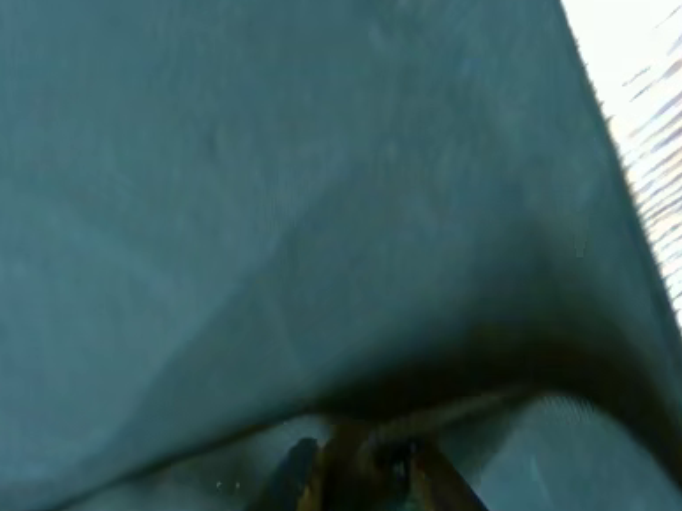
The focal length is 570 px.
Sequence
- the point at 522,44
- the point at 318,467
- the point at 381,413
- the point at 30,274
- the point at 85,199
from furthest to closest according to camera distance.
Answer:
1. the point at 30,274
2. the point at 85,199
3. the point at 381,413
4. the point at 522,44
5. the point at 318,467

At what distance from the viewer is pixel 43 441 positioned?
28.7 cm

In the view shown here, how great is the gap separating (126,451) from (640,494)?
208 mm

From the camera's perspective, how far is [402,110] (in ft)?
0.467

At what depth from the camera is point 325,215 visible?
0.163 meters

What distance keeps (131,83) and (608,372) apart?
0.525 ft

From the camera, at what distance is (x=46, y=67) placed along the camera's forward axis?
19.2cm

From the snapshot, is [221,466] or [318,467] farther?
[221,466]

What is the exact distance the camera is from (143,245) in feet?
0.665

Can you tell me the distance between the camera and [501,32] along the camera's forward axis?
12.6cm

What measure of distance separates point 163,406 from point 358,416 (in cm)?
9.0

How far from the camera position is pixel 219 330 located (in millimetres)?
199

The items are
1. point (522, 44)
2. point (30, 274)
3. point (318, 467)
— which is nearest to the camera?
point (318, 467)

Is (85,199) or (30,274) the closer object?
(85,199)

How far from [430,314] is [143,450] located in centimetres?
15.8

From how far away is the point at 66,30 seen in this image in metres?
0.182

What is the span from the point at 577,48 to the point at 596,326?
0.065 m

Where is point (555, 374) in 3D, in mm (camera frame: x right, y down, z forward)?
(57, 31, 148)

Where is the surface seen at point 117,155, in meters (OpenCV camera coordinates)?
(-0.074, -0.033, 0.192)

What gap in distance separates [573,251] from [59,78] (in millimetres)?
169

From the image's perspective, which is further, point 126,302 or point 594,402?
point 126,302

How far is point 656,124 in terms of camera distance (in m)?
0.119

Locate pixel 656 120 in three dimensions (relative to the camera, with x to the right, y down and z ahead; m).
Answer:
(0.067, -0.029, 0.119)
